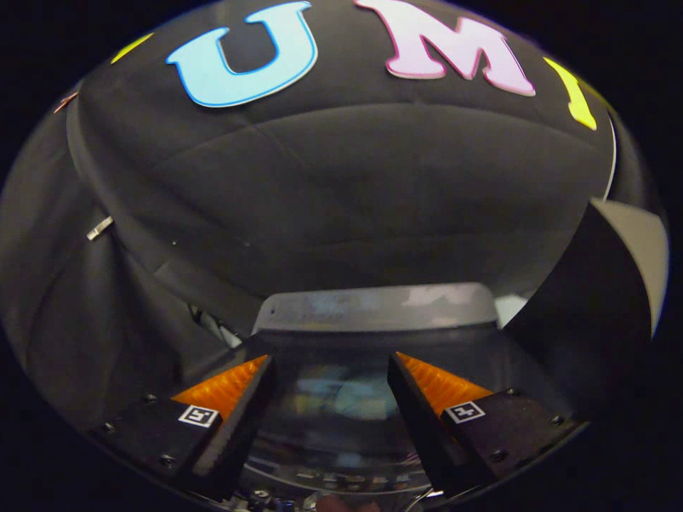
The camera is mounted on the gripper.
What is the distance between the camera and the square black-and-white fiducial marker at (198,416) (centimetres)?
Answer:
5.4 cm
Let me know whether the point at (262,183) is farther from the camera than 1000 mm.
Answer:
no
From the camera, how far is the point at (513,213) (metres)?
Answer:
0.450 m
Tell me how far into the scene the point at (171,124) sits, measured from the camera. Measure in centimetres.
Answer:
30.6 cm
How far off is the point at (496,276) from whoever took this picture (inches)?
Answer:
25.8 in
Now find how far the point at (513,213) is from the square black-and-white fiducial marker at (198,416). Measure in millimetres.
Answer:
648 mm
